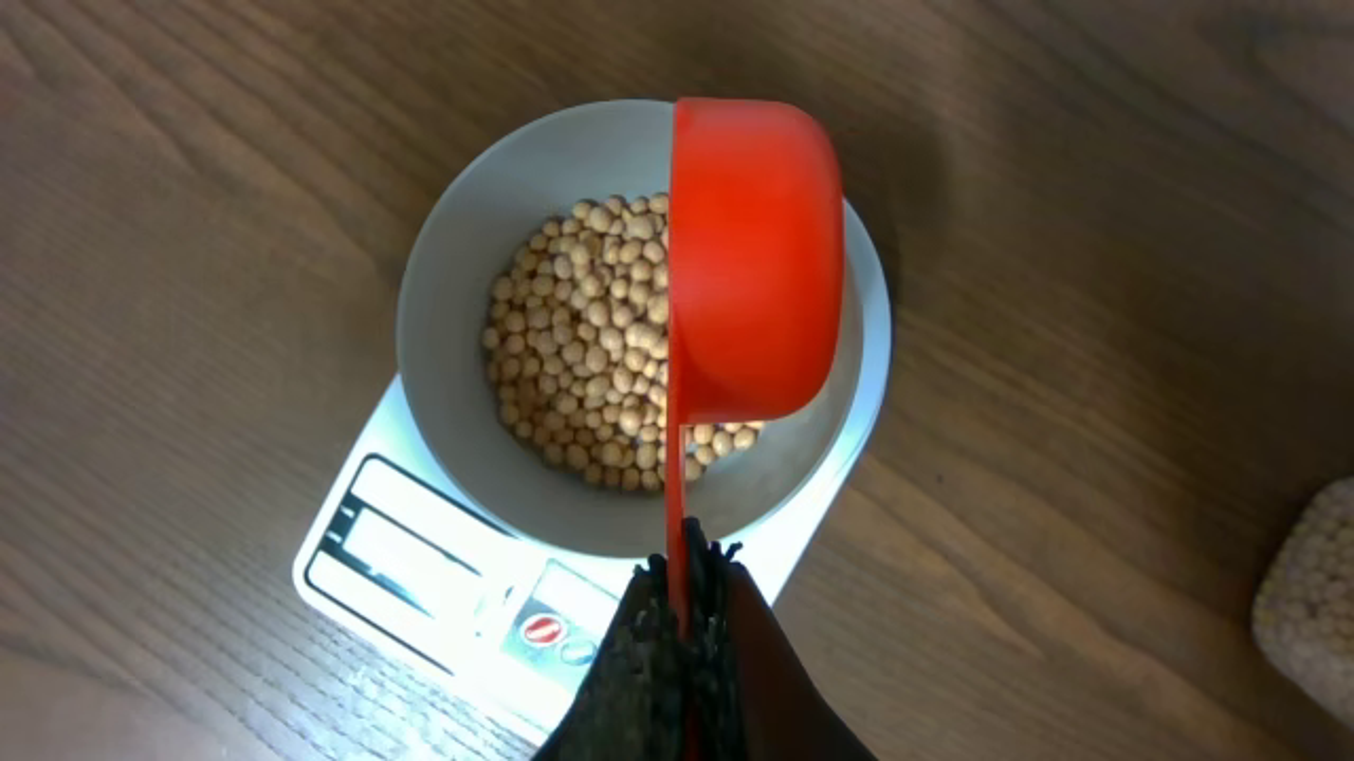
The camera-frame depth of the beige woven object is 23 centimetres.
